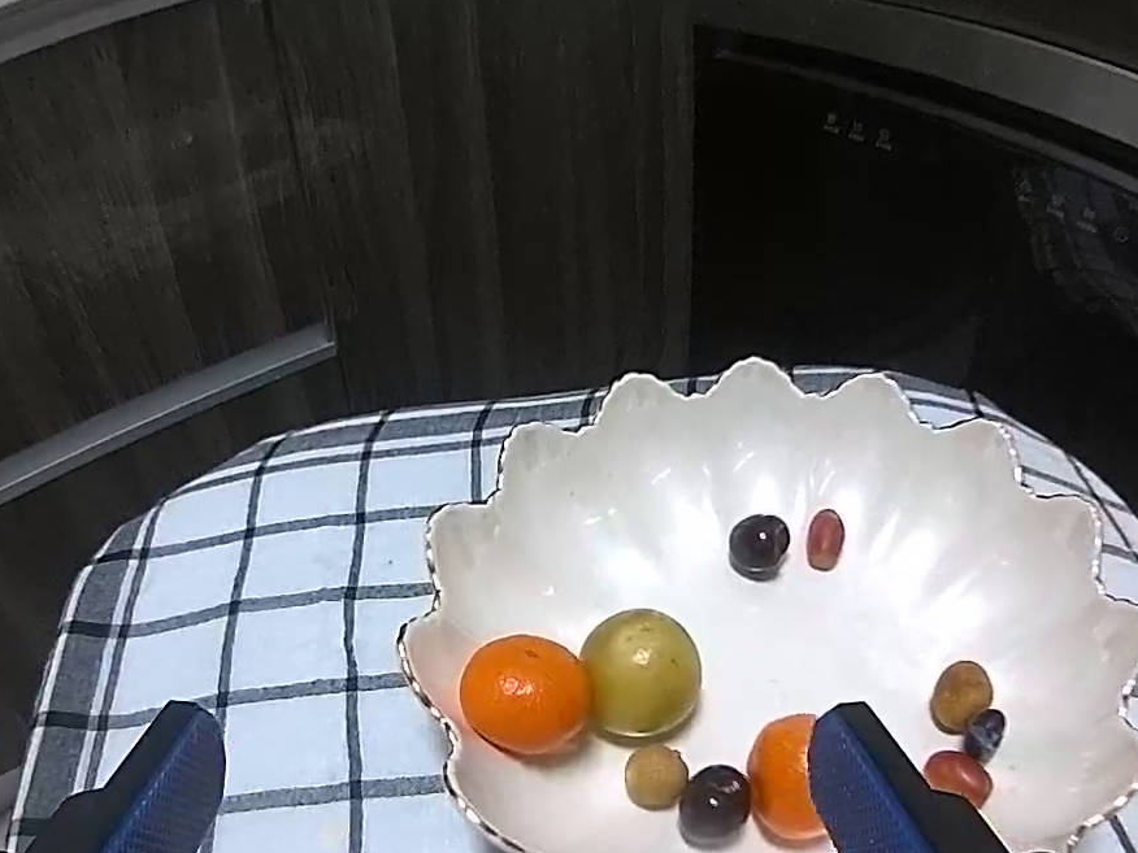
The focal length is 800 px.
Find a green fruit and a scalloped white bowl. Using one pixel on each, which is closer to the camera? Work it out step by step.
Green fruit: pixel (637, 655), depth ≈ 28.1 cm
Scalloped white bowl: pixel (615, 514), depth ≈ 36.9 cm
Depths: 28.1 < 36.9
Closer: green fruit
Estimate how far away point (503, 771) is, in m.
0.262
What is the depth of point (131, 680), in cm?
33.8
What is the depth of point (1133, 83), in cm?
35.4
